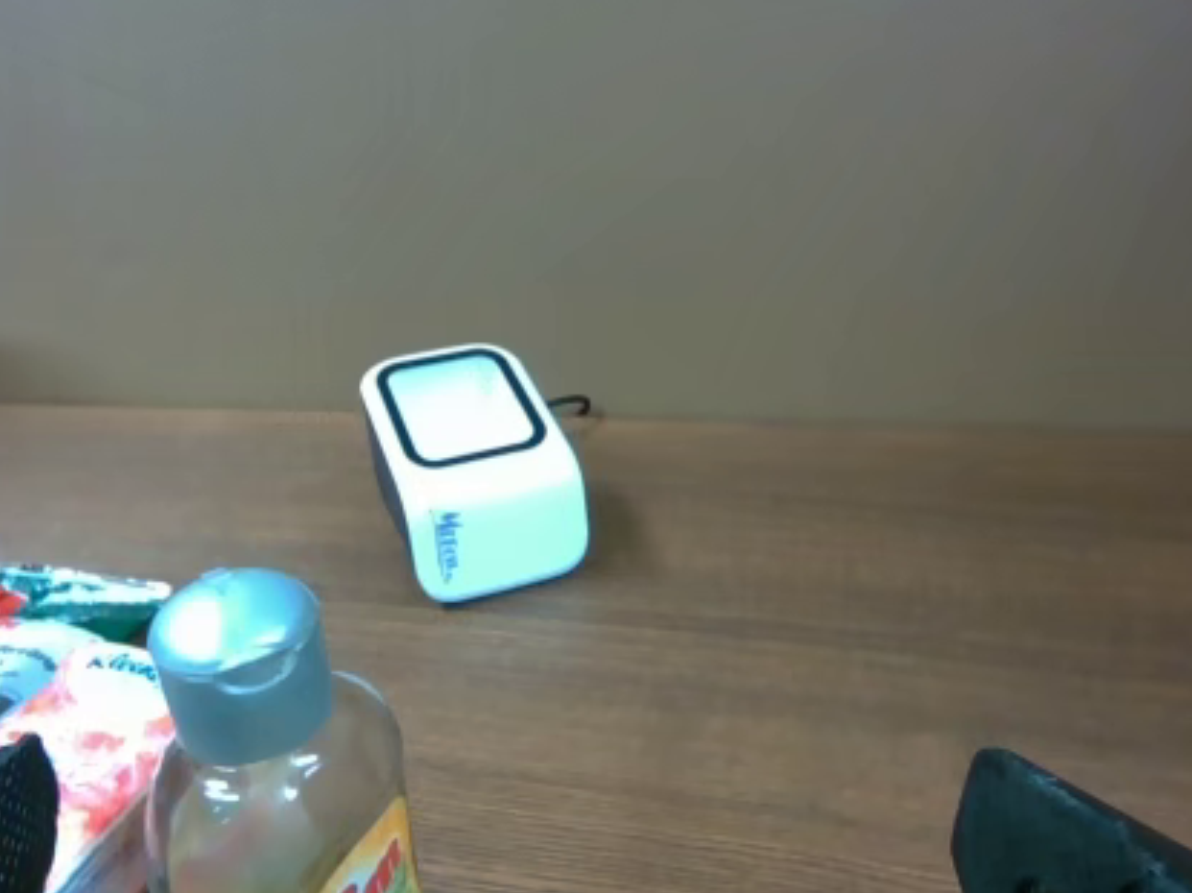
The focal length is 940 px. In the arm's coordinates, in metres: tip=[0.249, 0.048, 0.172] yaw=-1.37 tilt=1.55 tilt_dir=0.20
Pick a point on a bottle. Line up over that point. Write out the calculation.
Bottle: at (280, 874)
Going straight down, the gripper lands: below the image
Gap right in the image ≈ -0.047 m
Gap up in the image ≈ 0.054 m
Image right, in the arm's axes = (cos(yaw), sin(yaw)) = (cos(-1.37), sin(-1.37)) = (0.199, -0.980)
Image up, in the arm's axes = (-sin(yaw), cos(yaw)) = (0.980, 0.199)
Move = gap right × image right + gap up × image up = -0.047 × (0.199, -0.980) + 0.054 × (0.980, 0.199) = (0.044, 0.057) m
Target = tip + move = (0.249, 0.048) + (0.044, 0.057) = (0.293, 0.105) m
Distance to move = √(0.044² + 0.057²) = 0.072 m
Lined up before the move (within 0.02 m)? 0.072 ≥ 0.02, so no
